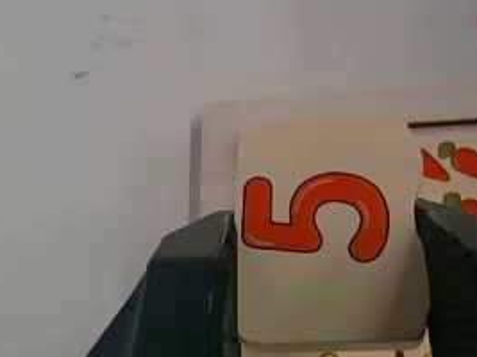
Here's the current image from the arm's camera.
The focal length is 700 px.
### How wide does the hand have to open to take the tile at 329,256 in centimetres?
2.4cm

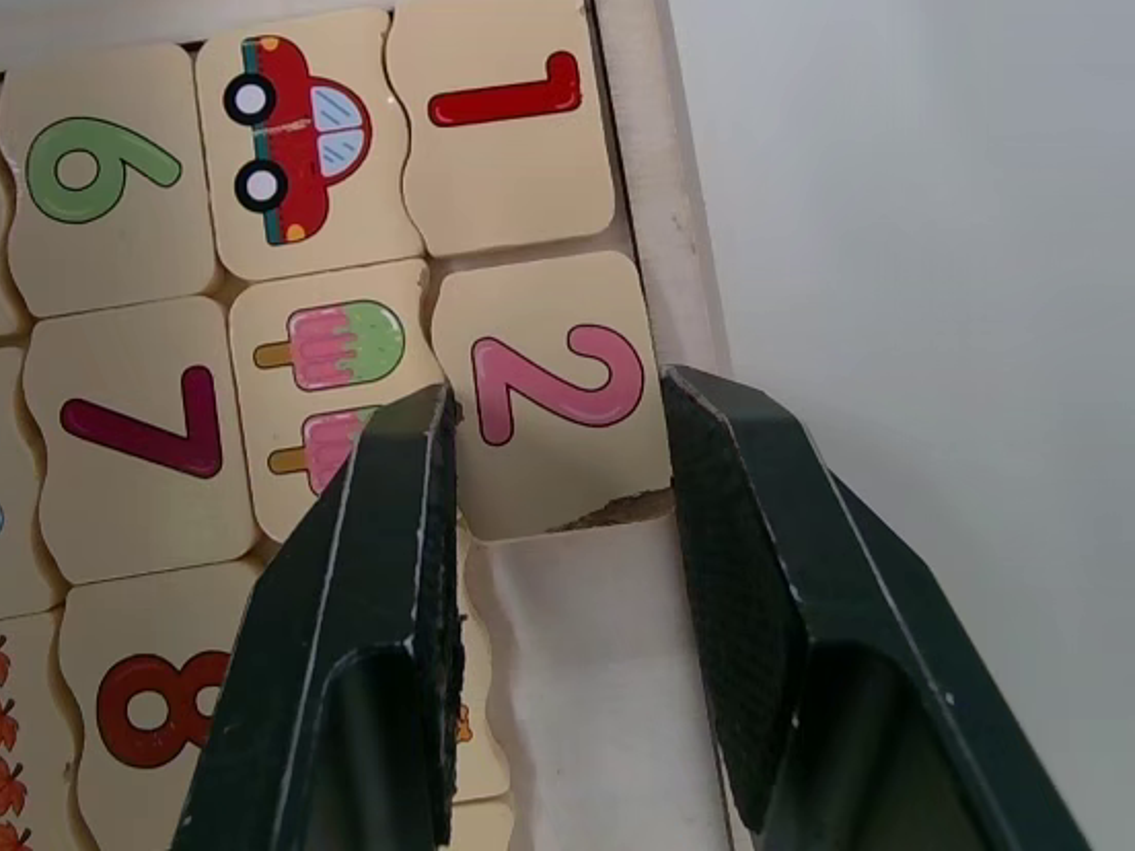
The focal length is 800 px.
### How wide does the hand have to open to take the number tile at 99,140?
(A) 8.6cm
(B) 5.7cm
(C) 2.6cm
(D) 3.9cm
(C)

